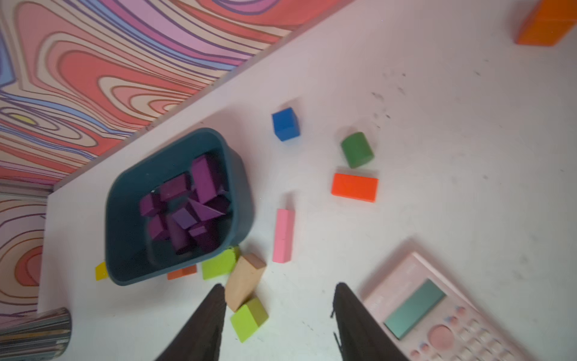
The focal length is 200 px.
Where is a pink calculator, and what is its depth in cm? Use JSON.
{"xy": [433, 324], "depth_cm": 19.2}
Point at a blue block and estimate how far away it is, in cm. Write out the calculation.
Location: (285, 122)
Opposite edges: (274, 128), (297, 120)
Size in pixels = sqrt((297 - 274)**2 + (128 - 120)**2) = 24 px
Actual size ~ 3.4 cm
Depth = focal length * actual size / size in pixels = 200 * 3.4 / 24 = 28.3 cm
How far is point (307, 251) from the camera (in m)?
0.26
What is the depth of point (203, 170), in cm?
29.6
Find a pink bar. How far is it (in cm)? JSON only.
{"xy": [285, 216], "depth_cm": 25.4}
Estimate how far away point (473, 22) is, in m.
0.24
